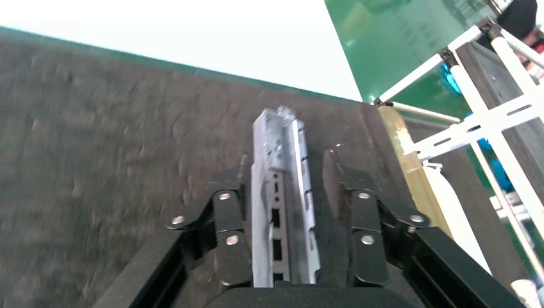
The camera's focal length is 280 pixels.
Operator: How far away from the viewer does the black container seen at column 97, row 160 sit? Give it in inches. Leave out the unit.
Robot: 5.9
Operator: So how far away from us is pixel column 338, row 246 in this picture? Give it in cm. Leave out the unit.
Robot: 21.0
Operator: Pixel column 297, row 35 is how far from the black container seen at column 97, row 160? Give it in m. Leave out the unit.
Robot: 0.440
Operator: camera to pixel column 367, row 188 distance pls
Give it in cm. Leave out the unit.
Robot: 12.5
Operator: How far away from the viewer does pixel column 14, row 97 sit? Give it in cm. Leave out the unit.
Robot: 14.1
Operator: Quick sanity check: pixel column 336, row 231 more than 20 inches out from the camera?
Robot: no
